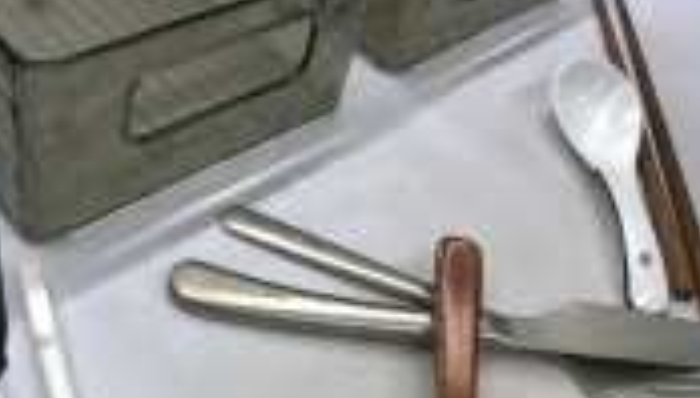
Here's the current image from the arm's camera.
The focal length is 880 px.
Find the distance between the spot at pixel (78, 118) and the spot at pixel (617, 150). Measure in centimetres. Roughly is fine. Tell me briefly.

Somewhere around 23 centimeters.

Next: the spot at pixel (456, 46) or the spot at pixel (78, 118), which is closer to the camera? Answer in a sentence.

The nearer one is the spot at pixel (78, 118).

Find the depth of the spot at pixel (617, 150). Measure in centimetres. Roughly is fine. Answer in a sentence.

The depth is 38 centimeters.

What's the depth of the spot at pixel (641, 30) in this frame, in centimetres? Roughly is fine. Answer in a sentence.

The depth is 49 centimeters.

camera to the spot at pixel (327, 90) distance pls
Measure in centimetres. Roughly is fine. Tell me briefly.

Estimated at 36 centimeters.

